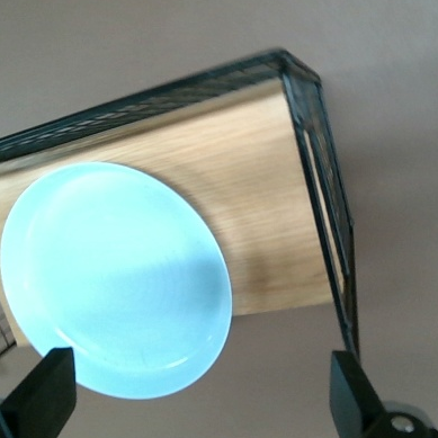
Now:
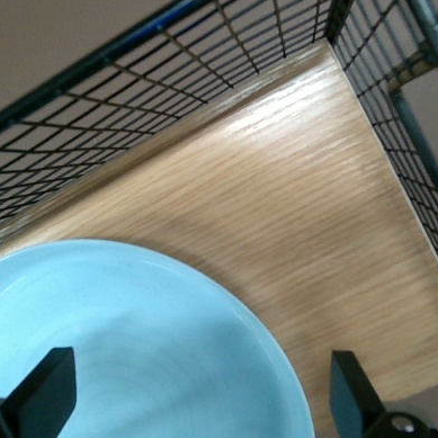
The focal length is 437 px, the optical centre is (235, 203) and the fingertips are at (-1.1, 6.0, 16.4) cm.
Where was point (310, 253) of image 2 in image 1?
[256, 206]
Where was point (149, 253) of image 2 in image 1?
[159, 183]
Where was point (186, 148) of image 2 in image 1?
[194, 122]
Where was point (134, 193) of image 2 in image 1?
[158, 142]
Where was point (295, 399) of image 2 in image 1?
[227, 289]
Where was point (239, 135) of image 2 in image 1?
[227, 123]
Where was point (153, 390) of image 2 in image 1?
[146, 264]
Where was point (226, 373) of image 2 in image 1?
[191, 265]
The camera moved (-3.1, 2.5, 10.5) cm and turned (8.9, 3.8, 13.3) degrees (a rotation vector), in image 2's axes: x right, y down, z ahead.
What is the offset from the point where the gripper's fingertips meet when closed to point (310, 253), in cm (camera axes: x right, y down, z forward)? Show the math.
Match in image 1: (256, 206)
Lens distortion: small
Without the rotation = (256, 206) rotated by (-8.9, -3.8, -13.3) degrees = (235, 272)
Disparity in x = 235 - 310 = -75 px
Pixels from centre = 235 - 235 = 0 px
Depth = (focal length * move right - pixels from centre * move ahead) / disparity = (437 * (-3.1) - 0 * 10.5) / (-75) = (-1354.7 - 0) / (-75) = -1354.7 / (-75) = 18.1 cm
Right of the camera = (x - centre x) * depth / focal length = (310 - 235) * 18.1 / 437 = 3.1 cm
Down from the camera = (y - centre y) * depth / focal length = (253 - 203) * 18.1 / 437 = 2.1 cm
From the fingertips = (right, down, depth) - fingertips = (3.1, 2.1, 18.1) - (-1.1, 6.0, 16.4) = (4.2, -3.9, 1.7) cm
Would the fingertips close on that exact spot? no
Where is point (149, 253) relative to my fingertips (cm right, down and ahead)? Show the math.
Match in image 1: (159, 183)
Lens distortion: small
Without the rotation = (159, 183) rotated by (-8.9, -3.8, -13.3) degrees = (134, 273)
Disparity in y = 273 - 253 = 20 px
Pixels from centre = 273 - 203 = 70 px
Depth = (focal length * move down - pixels from centre * move ahead) / disparity = (437 * 2.5 - 70 * 10.5) / 20 = (1092.5 - 735) / 20 = 357.5 / 20 = 17.9 cm
Right of the camera = (x - centre x) * depth / focal length = (149 - 235) * 17.9 / 437 = -3.5 cm
Down from the camera = (y - centre y) * depth / focal length = (253 - 203) * 17.9 / 437 = 2.0 cm
From the fingertips = (right, down, depth) - fingertips = (-3.5, 2.0, 17.9) - (-1.1, 6.0, 16.4) = (-2.4, -4.0, 1.5) cm
Would the fingertips close on that exact spot? no
